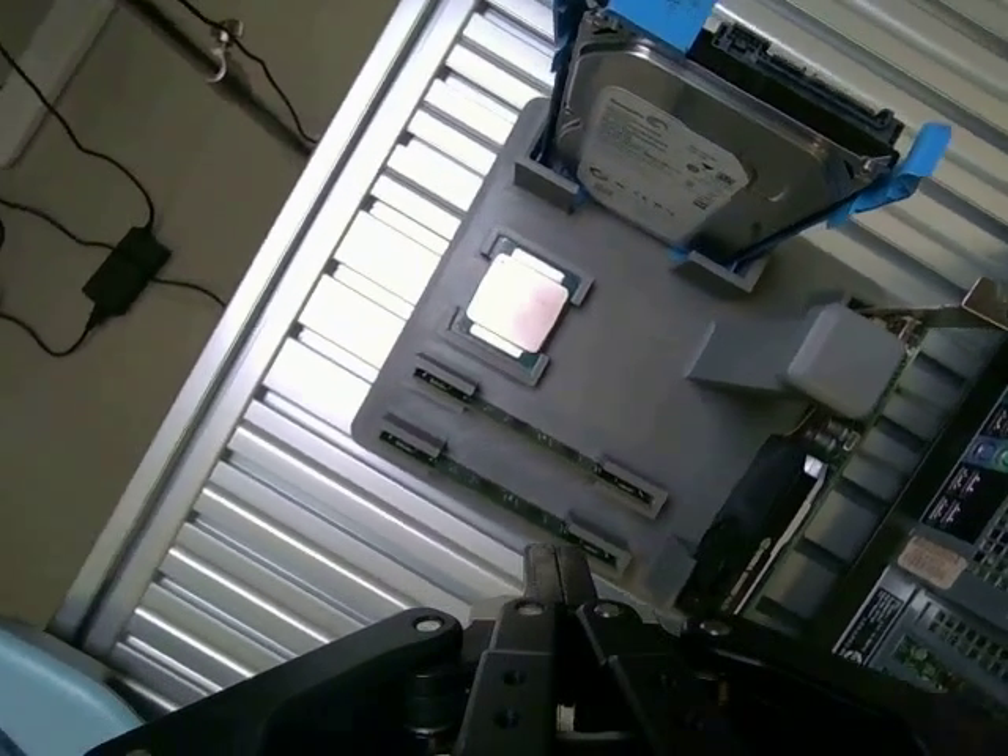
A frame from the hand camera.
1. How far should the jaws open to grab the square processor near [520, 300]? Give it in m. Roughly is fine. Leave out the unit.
0.04
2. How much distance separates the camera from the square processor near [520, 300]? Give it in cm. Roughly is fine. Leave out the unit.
31
